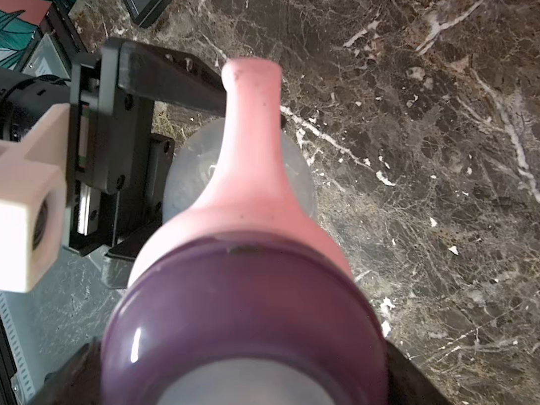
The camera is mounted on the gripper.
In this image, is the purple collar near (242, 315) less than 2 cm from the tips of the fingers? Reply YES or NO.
NO

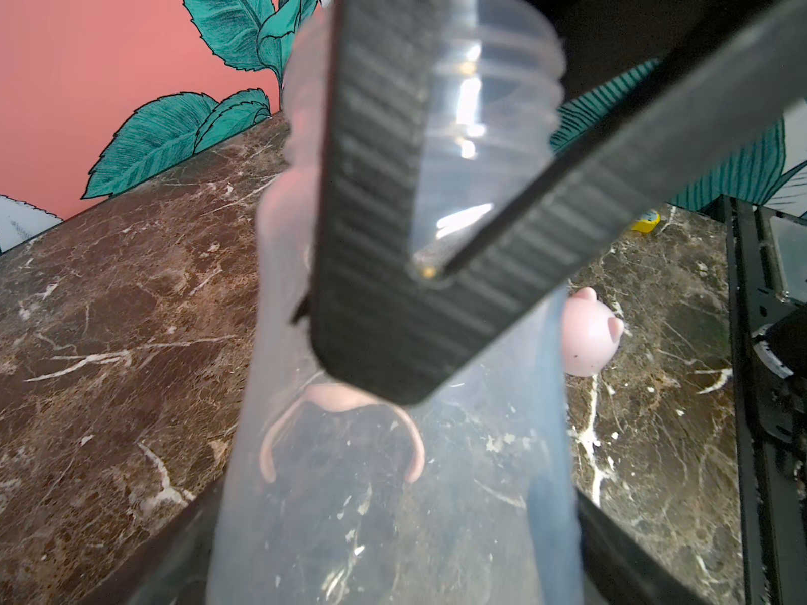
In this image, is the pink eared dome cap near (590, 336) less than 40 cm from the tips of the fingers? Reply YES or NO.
YES

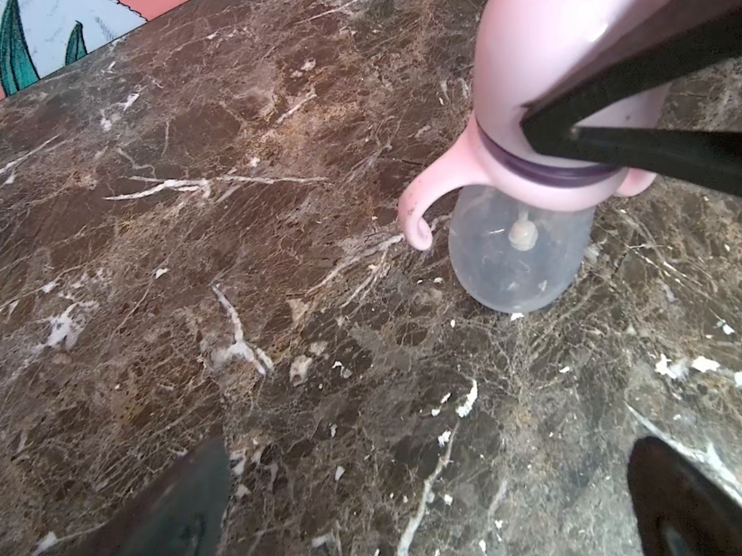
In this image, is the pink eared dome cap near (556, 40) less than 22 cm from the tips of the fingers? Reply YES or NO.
YES

